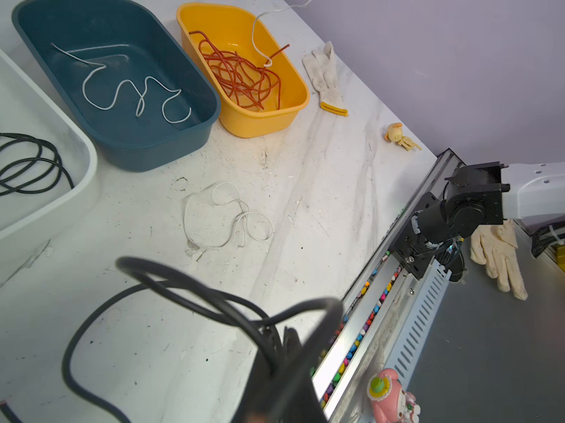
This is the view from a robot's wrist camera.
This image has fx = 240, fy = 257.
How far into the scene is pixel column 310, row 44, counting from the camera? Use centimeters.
61.5
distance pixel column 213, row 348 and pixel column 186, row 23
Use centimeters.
47.3
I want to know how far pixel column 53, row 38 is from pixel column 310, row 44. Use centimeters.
52.1
